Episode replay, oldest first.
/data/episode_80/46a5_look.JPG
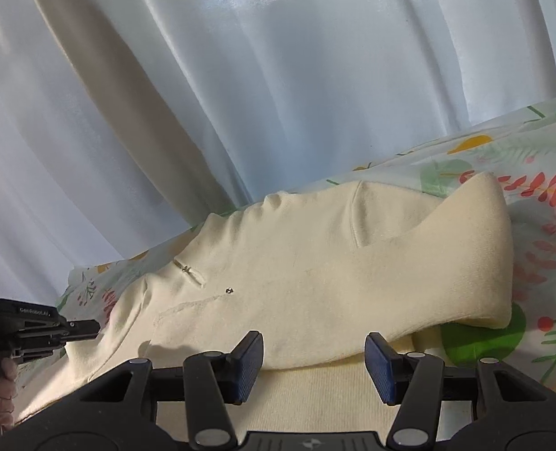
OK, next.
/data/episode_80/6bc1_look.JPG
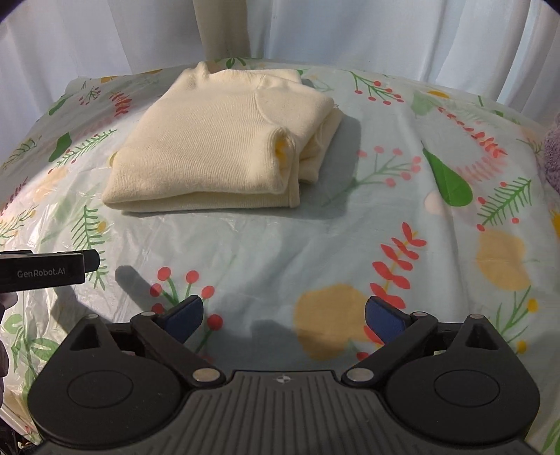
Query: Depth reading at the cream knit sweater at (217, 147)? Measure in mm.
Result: 209 millimeters
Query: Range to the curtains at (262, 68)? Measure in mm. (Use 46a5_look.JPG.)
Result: 421 millimeters
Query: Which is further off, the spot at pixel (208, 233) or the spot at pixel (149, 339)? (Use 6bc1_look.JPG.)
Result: the spot at pixel (208, 233)
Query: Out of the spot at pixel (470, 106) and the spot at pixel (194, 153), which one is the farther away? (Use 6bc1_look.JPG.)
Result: the spot at pixel (470, 106)
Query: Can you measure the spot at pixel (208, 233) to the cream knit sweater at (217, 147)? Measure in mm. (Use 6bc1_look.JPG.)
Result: 74 millimeters
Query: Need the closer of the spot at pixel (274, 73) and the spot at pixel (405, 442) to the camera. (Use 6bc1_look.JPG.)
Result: the spot at pixel (405, 442)
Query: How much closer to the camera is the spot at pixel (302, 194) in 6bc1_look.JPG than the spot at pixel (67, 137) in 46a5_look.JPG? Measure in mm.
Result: 286 millimeters
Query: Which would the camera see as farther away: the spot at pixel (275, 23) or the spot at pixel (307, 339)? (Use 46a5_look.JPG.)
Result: the spot at pixel (275, 23)
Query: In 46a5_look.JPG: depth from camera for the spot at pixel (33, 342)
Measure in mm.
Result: 262 millimeters
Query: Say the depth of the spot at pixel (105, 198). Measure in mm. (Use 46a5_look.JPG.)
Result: 595 millimeters
